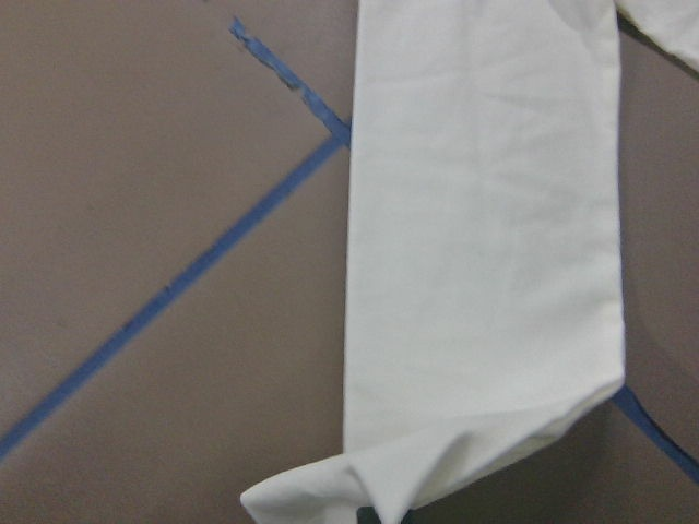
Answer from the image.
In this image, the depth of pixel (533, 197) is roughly 0.262 m.
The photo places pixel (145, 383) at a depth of 0.275 m.
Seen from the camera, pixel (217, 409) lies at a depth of 0.264 m.
